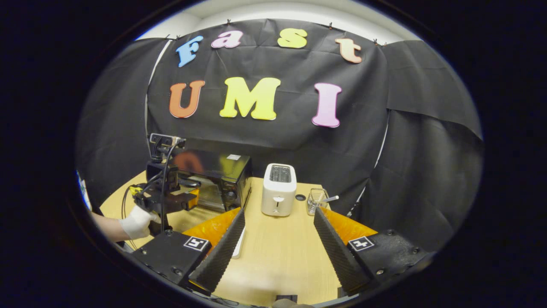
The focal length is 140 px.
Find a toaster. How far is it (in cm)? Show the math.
Location: (280, 176)
Edges: (263, 188), (295, 191)
Span in pixels = sqrt((295 - 263)**2 + (191 - 188)**2) = 32 px
True span ~ 11.5 cm
Depth = focal length * true span / span in pixels = 140 * 11.5 / 32 = 50.3 cm
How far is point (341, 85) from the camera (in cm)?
64.2
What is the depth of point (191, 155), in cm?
54.2
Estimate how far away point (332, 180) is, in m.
0.843
